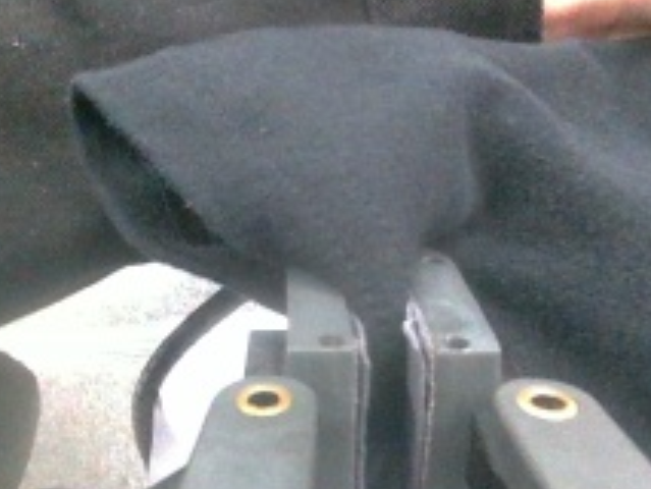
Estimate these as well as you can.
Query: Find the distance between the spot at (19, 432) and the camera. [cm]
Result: 25 cm.
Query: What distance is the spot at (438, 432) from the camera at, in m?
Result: 0.08 m.
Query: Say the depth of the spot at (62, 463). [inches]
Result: 42 in.
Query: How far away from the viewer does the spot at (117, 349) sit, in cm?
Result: 127 cm.
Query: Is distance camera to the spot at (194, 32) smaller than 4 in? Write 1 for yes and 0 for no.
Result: 0
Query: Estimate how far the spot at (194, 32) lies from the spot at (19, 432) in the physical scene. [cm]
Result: 17 cm.
